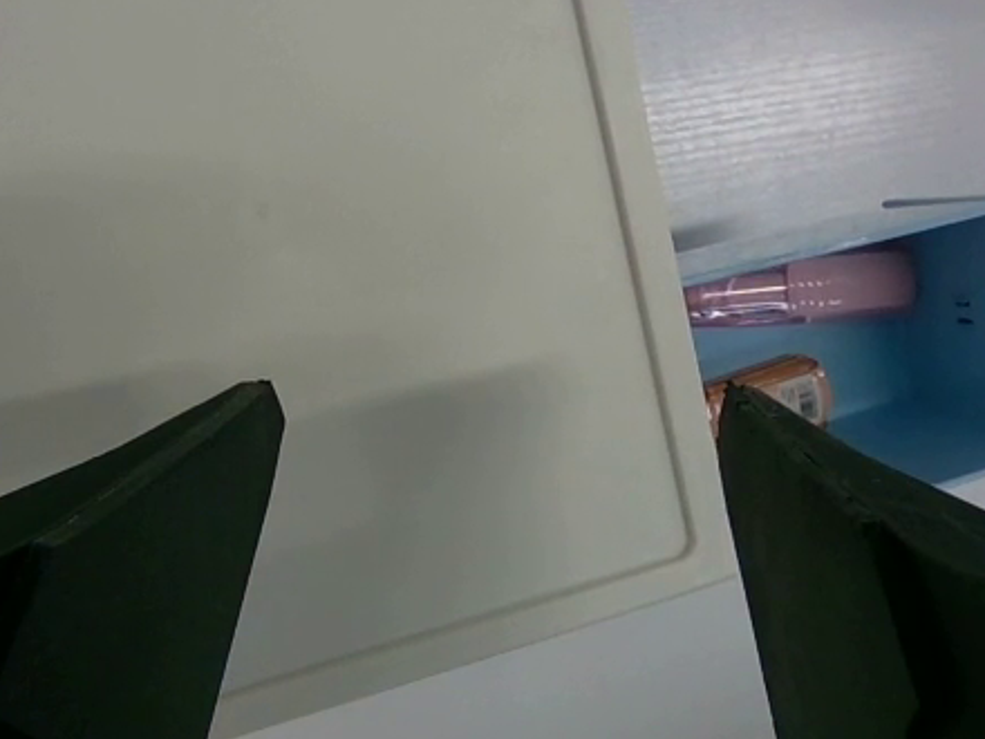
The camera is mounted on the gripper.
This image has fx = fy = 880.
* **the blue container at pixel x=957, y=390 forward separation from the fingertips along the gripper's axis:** 7.8 cm
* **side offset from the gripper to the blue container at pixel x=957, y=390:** 14.8 cm to the right
